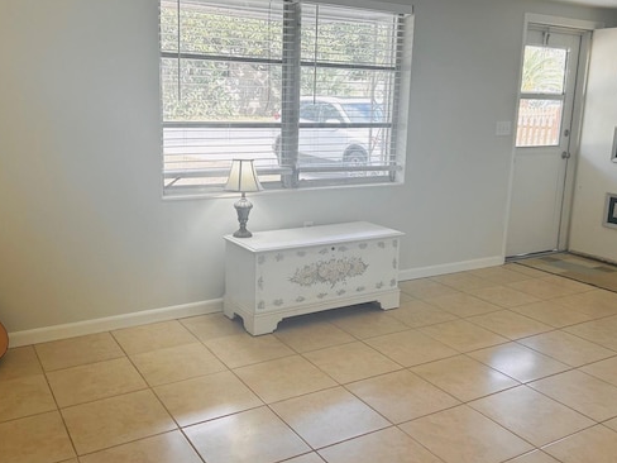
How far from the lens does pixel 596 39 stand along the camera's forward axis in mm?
5050

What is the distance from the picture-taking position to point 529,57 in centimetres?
484

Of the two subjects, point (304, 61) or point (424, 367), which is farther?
point (304, 61)

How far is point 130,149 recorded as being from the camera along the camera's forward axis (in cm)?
327

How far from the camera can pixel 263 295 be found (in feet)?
11.0

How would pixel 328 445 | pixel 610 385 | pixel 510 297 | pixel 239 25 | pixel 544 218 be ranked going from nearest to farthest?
pixel 328 445 < pixel 610 385 < pixel 239 25 < pixel 510 297 < pixel 544 218

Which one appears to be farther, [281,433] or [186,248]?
[186,248]

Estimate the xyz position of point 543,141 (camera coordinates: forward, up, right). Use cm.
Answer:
(514, 82, 211)

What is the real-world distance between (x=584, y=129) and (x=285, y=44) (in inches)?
123

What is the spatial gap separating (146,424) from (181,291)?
48.2 inches

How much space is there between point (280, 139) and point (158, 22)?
1.05 metres

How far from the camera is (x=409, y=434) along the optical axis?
8.03 feet

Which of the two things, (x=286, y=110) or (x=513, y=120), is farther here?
(x=513, y=120)

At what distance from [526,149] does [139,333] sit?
11.8 feet

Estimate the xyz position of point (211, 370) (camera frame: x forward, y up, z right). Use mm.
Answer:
(2968, -708, -496)

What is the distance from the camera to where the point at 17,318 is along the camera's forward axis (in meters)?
3.14

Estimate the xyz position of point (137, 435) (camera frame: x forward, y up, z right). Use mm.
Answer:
(2392, -839, -705)

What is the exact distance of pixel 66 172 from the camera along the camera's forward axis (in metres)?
3.12

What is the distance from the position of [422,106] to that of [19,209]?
9.20 feet

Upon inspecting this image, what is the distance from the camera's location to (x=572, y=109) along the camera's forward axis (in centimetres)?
526

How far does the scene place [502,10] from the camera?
445 cm

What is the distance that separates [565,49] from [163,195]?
3.83m

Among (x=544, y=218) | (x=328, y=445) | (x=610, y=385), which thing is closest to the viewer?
(x=328, y=445)
